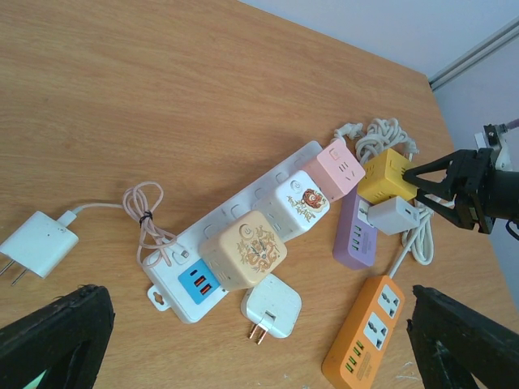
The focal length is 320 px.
**Question:** If the white plug and the white charger were swept rightward together in the camera's view, which of the white plug or the white charger would be at the back, liable to be bumped from behind?
**Answer:** the white charger

**Question:** If the wrist camera rolled 180 degrees about its lens axis, on which side of the white charger would the white plug appear, right or left?
**Answer:** left

